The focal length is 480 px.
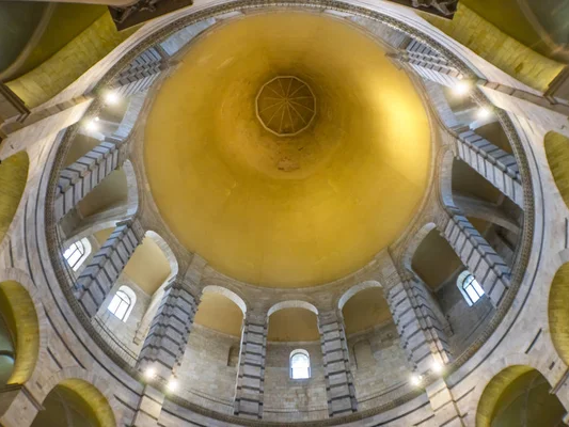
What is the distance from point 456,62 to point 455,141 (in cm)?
665

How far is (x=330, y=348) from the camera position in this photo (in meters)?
16.2

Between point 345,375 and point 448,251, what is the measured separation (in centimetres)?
784

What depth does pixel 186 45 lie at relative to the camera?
1743 cm

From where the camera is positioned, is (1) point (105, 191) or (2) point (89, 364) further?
(1) point (105, 191)

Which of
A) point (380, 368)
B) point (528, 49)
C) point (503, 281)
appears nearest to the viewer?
point (528, 49)

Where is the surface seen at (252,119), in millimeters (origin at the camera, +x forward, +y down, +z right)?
(23033, -4570, -1549)

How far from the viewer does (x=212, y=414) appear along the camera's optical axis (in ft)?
42.8

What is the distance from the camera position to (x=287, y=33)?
1977 centimetres

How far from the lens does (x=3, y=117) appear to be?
6.92 metres

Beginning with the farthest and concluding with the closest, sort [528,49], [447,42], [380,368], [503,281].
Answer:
[380,368] → [503,281] → [447,42] → [528,49]

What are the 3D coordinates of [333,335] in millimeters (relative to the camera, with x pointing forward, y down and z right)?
(16748, 4300, 1728)

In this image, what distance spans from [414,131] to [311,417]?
11.8m

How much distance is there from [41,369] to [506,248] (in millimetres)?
16114

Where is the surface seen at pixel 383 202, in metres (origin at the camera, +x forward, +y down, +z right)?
(20.28, -0.48, 4.23)

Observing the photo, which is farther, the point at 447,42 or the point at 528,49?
the point at 447,42

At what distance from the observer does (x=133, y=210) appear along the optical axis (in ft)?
56.4

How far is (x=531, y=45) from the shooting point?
8339 mm

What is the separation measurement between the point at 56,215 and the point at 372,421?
1004 centimetres

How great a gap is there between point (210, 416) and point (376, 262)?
9241 millimetres

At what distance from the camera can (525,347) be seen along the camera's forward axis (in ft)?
36.3

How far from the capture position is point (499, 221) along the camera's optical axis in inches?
698

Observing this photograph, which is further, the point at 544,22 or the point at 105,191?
the point at 105,191
